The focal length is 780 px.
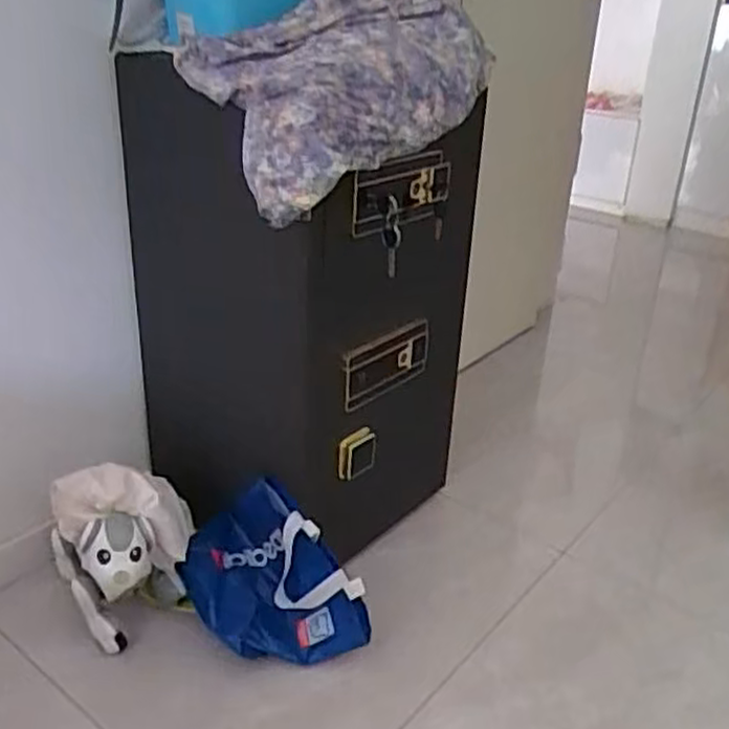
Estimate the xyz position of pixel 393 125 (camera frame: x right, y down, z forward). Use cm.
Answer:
(4.0, -32.9, 107.4)

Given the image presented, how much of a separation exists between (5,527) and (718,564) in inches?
54.40

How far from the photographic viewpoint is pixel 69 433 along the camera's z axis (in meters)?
1.52

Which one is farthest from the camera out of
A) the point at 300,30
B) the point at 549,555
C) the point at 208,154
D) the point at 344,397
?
the point at 549,555

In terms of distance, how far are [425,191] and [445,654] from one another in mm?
762

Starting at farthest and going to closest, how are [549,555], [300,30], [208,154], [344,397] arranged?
[549,555], [344,397], [208,154], [300,30]

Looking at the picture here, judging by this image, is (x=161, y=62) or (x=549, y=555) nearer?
(x=161, y=62)

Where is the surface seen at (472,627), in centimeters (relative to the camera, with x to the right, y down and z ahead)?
(18.7, 45.5, 135.4)

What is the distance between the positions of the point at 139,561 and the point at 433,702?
49.2 cm

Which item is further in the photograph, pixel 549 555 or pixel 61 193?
pixel 549 555

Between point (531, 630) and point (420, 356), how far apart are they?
1.691 ft

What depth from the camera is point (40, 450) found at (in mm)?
1527

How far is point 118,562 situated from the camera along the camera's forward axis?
114.7 centimetres

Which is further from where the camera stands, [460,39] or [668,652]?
[668,652]

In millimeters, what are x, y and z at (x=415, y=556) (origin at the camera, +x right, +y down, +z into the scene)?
(99, 373, 1522)

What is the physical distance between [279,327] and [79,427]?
0.50 metres

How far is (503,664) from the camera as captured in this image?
4.212 feet

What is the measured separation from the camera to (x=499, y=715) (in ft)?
3.86

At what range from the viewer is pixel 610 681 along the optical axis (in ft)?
4.14

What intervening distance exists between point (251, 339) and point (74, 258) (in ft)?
1.27

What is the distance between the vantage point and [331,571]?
1254 mm

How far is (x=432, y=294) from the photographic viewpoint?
59.87 inches

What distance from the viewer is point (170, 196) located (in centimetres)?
124.9
